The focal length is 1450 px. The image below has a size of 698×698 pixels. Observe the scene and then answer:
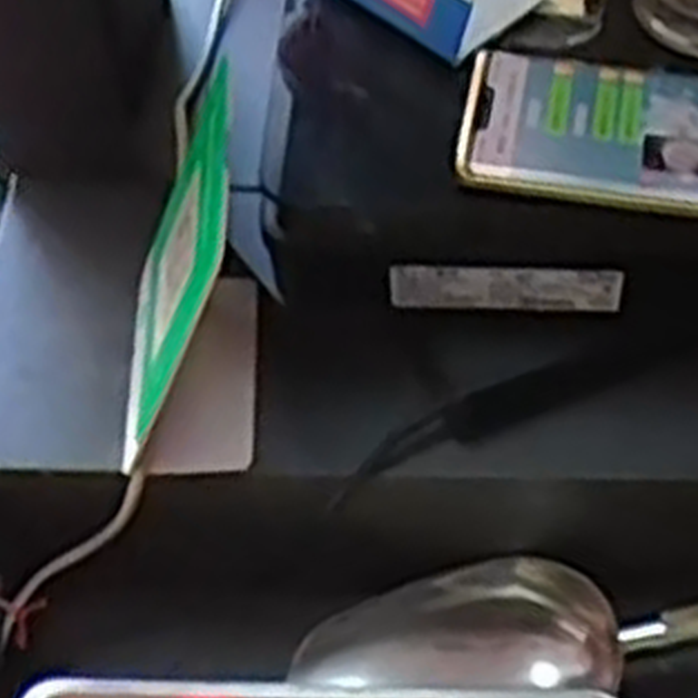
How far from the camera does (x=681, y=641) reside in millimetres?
713

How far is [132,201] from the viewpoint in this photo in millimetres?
770

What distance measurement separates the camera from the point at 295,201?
614 millimetres

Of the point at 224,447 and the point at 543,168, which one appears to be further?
the point at 224,447

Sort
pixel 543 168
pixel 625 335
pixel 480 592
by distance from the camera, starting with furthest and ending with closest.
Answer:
pixel 480 592
pixel 625 335
pixel 543 168

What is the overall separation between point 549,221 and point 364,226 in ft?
0.258

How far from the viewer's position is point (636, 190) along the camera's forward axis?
1.934 feet

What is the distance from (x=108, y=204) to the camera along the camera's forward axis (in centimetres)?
77.0

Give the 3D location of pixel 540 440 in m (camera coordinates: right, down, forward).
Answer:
(0.091, 0.043, 0.685)

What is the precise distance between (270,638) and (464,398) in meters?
0.202

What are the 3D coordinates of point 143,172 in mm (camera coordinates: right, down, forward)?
(-108, -93, 768)

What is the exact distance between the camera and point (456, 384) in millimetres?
688

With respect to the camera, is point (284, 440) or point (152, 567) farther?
point (152, 567)

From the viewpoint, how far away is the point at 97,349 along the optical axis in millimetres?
732

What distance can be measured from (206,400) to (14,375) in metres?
0.110

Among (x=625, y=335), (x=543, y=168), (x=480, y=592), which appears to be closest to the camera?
(x=543, y=168)

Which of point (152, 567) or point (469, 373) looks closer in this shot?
point (469, 373)

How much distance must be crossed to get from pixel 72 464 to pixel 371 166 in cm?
20.3

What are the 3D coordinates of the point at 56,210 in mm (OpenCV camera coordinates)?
(-154, -73, 771)

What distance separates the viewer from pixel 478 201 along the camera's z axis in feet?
1.986

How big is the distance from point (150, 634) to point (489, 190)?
32.2 centimetres

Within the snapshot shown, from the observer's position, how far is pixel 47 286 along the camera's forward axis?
76.1cm

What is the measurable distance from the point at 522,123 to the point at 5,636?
0.346m
